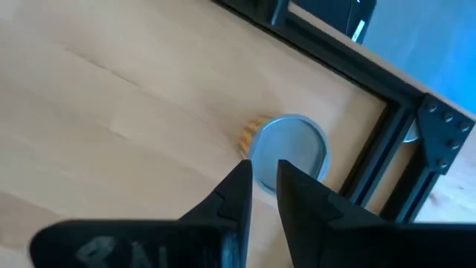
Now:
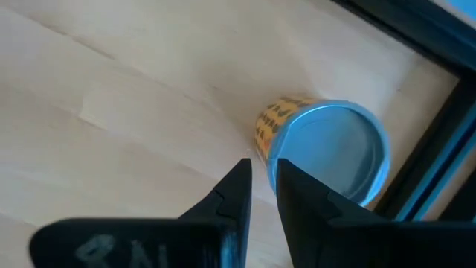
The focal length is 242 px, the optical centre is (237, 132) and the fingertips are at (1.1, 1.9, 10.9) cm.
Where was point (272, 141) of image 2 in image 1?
[250, 142]
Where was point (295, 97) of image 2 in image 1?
[269, 114]
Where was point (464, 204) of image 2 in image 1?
[398, 196]
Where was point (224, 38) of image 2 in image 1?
[219, 73]
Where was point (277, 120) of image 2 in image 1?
[255, 129]
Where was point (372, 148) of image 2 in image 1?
[318, 147]
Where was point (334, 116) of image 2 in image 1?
[292, 125]
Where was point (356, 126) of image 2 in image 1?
[308, 133]
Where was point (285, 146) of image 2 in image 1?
[260, 145]
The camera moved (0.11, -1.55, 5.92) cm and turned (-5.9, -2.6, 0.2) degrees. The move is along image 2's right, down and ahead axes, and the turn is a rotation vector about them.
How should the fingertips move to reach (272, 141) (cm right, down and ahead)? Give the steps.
In image 1: (250, 142)
Lens distortion: small
Without the rotation = (250, 142) rotated by (5.9, 2.6, -0.2) degrees = (261, 117)
Disparity in y = 117 − 141 = -24 px
Pixels from centre = 117 − 132 = -15 px
Depth = (focal length × move down − pixels from centre × move ahead) / disparity = (242 × (-1.55) − (-15) × 5.92) / (-24) = (-375.1 − (-88.8)) / (-24) = -286.3 / (-24) = 11.9 cm
Right of the camera = (x − centre x) × depth / focal length = (272 − 237) × 11.9 / 242 = 1.7 cm
Down from the camera = (y − centre y) × depth / focal length = (141 − 132) × 11.9 / 242 = 0.4 cm
Offset = (right, down, depth) − fingertips = (1.7, 0.4, 11.9) − (1.1, 1.9, 10.9) = (0.6, -1.5, 1.0) cm
Between the fingers? maybe
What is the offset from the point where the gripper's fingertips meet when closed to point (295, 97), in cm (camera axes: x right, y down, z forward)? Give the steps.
In image 1: (269, 114)
Lens distortion: small
Without the rotation = (269, 114) rotated by (5.9, 2.6, -0.2) degrees = (281, 88)
Disparity in x = 281 − 295 = -14 px
Pixels from centre = 281 − 237 = 44 px
Depth = (focal length × move right − pixels from centre × move ahead) / disparity = (242 × 0.11 − 44 × 5.92) / (-14) = (26.62 − 260.48) / (-14) = -233.86 / (-14) = 16.7 cm
Right of the camera = (x − centre x) × depth / focal length = (295 − 237) × 16.7 / 242 = 4.0 cm
Down from the camera = (y − centre y) × depth / focal length = (97 − 132) × 16.7 / 242 = -2.4 cm
Offset = (right, down, depth) − fingertips = (4.0, -2.4, 16.7) − (1.1, 1.9, 10.9) = (2.9, -4.3, 5.8) cm
Between the fingers? no
